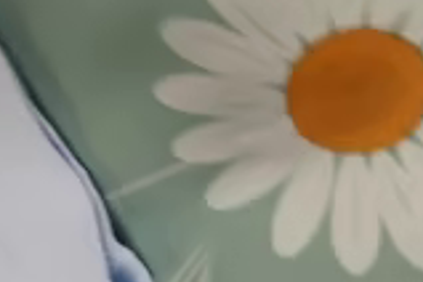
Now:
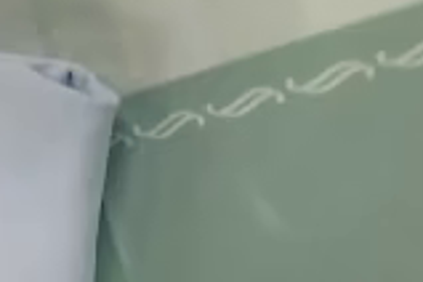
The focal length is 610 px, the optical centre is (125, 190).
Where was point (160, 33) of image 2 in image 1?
out of view
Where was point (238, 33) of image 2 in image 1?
out of view
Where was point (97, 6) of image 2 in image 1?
out of view
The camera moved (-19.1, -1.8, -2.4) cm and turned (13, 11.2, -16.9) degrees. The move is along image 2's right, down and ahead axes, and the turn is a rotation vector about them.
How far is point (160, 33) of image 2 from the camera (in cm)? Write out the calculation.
Match in image 1: out of view, so can't triangulate
Depth by eye ≈ 28.4 cm
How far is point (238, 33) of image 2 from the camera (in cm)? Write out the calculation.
Match in image 1: out of view, so can't triangulate
Depth by eye ≈ 27.1 cm
